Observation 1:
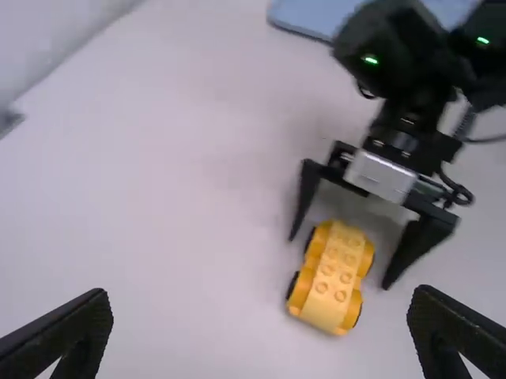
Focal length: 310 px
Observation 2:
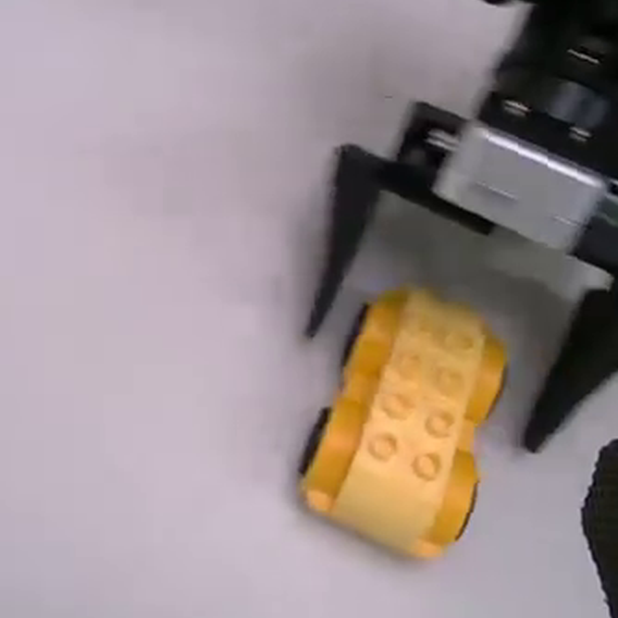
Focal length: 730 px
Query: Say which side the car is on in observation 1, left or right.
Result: Right.
